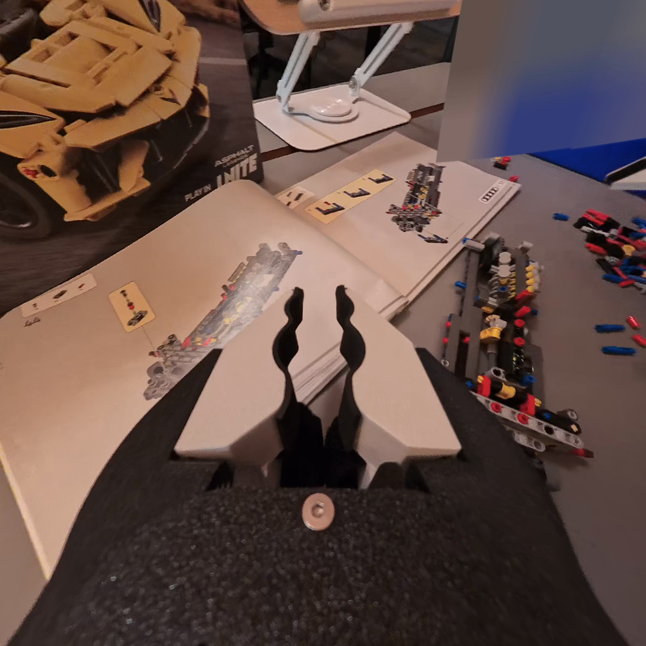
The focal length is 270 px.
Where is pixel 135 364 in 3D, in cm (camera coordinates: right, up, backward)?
(-13.3, -3.0, -19.2)

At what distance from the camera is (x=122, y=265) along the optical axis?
0.760ft

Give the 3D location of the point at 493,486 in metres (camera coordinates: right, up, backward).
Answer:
(0.036, -0.034, -0.057)

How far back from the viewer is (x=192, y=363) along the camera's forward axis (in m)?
0.19

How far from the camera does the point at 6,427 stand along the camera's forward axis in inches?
6.54

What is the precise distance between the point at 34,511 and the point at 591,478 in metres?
0.32

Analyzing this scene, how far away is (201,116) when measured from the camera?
233 millimetres

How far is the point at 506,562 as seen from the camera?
0.04m

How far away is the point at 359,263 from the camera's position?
0.780 feet

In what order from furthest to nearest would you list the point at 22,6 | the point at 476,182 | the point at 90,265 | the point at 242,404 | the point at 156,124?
the point at 476,182 → the point at 90,265 → the point at 156,124 → the point at 22,6 → the point at 242,404

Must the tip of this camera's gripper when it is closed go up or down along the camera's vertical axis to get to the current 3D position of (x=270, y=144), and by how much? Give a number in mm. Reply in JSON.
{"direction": "up", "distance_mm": 230}

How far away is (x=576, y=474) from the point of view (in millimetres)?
171

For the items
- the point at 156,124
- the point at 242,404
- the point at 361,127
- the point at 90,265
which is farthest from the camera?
the point at 361,127

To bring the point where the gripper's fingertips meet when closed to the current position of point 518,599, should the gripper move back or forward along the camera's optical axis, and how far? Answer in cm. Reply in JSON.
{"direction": "back", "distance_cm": 11.2}

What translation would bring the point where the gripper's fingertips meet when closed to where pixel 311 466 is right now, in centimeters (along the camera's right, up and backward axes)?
(-0.7, -10.2, -1.3)

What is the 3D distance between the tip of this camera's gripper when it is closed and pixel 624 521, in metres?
0.22

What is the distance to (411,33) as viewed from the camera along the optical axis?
10.943ft

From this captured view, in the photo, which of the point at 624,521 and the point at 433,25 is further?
the point at 433,25

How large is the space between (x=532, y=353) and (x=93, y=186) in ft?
1.17

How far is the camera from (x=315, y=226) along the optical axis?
0.910 feet

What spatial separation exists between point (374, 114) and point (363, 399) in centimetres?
51.0

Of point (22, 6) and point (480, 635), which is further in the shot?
point (22, 6)

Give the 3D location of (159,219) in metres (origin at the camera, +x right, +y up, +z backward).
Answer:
(-0.153, 0.097, -0.255)

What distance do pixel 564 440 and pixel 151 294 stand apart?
0.30m

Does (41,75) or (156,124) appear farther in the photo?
(156,124)

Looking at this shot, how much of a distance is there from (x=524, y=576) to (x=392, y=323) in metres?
0.19

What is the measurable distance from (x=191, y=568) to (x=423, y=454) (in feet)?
0.16
